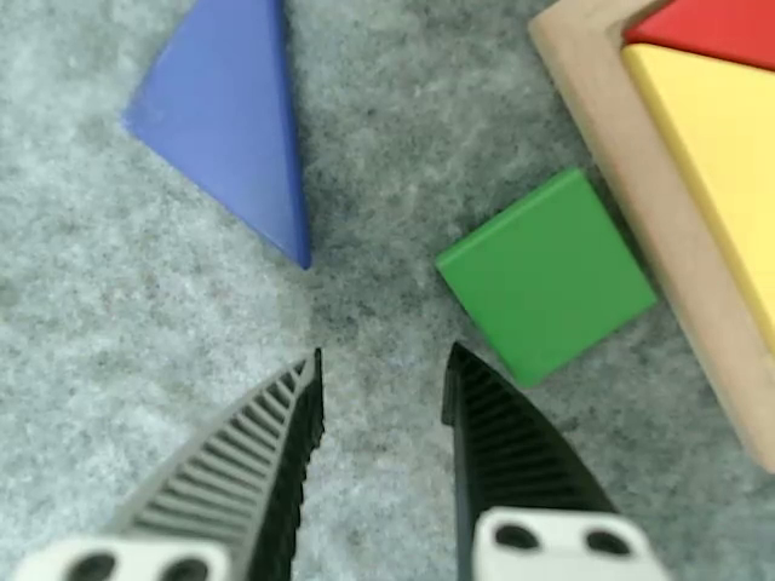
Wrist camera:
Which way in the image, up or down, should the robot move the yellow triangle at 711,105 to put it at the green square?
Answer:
down
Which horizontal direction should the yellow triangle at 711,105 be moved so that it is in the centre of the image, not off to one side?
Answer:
left
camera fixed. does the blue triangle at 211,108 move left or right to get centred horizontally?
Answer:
right
